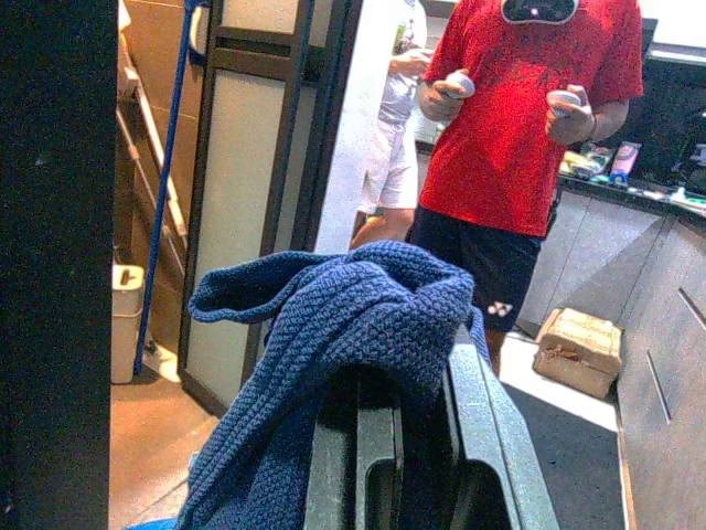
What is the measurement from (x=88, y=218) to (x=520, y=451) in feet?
1.271

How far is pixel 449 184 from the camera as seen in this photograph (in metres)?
1.086

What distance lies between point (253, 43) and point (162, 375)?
969mm

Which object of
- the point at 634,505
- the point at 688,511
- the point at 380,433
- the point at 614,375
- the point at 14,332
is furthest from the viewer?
the point at 614,375

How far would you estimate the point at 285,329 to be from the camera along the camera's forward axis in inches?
3.22

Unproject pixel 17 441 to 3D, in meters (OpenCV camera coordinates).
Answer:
(-0.281, 0.147, 0.367)

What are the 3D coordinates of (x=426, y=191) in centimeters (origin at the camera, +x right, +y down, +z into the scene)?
(18.6, -18.5, 114.4)

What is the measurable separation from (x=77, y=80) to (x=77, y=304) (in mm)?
182

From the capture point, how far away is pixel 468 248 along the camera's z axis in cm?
110.1

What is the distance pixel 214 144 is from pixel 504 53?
706 mm

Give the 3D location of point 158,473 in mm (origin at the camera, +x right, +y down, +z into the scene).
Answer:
(-458, 488, 1030)

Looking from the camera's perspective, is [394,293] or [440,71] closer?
[394,293]

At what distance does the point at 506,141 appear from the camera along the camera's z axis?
3.291 feet

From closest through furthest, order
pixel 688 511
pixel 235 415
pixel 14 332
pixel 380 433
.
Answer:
1. pixel 380 433
2. pixel 235 415
3. pixel 14 332
4. pixel 688 511

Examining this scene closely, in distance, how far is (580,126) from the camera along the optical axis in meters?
0.900

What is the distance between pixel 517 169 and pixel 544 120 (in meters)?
0.116

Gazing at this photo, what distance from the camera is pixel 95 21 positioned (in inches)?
12.44

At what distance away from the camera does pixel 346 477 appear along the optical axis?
6.5 centimetres

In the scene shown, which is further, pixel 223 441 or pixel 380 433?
pixel 223 441

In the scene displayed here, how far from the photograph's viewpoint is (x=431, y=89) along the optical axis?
1.039 meters

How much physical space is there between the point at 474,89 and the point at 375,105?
27.0 cm

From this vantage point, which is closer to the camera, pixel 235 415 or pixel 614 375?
pixel 235 415

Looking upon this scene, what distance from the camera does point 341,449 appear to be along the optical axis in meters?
0.068
